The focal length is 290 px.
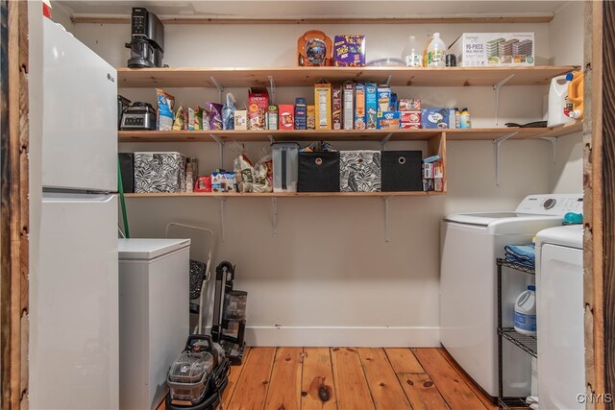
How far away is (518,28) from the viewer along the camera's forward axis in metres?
2.08

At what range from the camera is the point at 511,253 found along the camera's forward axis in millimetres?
1410

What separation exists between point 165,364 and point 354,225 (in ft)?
4.72

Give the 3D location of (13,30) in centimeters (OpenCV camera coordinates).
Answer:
(-45, -27, 44)

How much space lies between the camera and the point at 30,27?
1.53 ft

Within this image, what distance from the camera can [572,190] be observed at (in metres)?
1.87

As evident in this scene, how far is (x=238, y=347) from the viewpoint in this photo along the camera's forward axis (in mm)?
1933

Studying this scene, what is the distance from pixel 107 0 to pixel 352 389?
116 inches

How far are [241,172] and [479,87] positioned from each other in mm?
1818

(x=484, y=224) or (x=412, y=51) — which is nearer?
(x=484, y=224)

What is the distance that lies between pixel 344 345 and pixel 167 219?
1600 mm

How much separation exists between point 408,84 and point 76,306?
2232 millimetres

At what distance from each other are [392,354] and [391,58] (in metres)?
2.01

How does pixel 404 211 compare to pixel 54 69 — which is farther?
pixel 404 211

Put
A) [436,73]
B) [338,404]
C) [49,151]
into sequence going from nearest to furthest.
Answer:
[49,151], [338,404], [436,73]

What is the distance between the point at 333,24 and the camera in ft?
6.82

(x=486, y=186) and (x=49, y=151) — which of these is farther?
(x=486, y=186)

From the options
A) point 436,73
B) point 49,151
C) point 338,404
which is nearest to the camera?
point 49,151

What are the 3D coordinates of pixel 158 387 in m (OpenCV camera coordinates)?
(-0.75, 0.92, 1.44)

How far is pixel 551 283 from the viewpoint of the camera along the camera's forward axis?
45.5 inches

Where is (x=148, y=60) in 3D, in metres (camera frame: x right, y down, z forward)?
(-1.04, -0.94, 1.86)

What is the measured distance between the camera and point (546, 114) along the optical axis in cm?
207

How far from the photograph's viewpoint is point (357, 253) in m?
2.13
